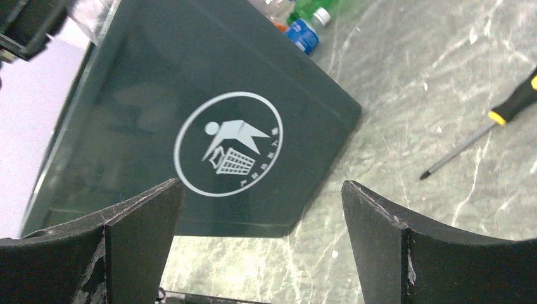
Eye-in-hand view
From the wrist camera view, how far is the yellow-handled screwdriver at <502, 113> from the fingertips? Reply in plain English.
Straight-line range from the fingertips to the yellow-handled screwdriver at <502, 113>: 11.2 inches.
